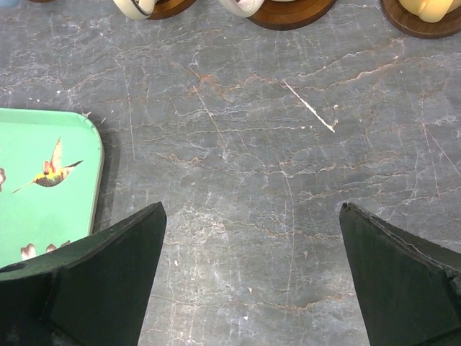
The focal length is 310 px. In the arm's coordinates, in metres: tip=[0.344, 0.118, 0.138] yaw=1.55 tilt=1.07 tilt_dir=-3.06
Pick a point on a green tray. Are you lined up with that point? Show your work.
Green tray: at (11, 226)
Going straight down, the gripper lands at: (278, 217)
Error right in the image: about -0.277 m
Error up in the image: about -0.010 m
Image right, in the arm's axes = (cos(yaw), sin(yaw)) = (cos(1.55), sin(1.55)) = (0.021, 1.000)
Image up, in the arm's axes = (-sin(yaw), cos(yaw)) = (-1.000, 0.021)
Move = error right * image right + error up * image up = -0.277 * (0.021, 1.000) + (-0.010) * (-1.000, 0.021) = (0.004, -0.277) m
New position = tip + move = (0.344, 0.118) + (0.004, -0.277) = (0.348, -0.159) m
Length of the move = sqrt(0.004^2 + (-0.277)^2) = 0.277 m
Lined up (within 0.02 m)? 0.277 >= 0.02, so no
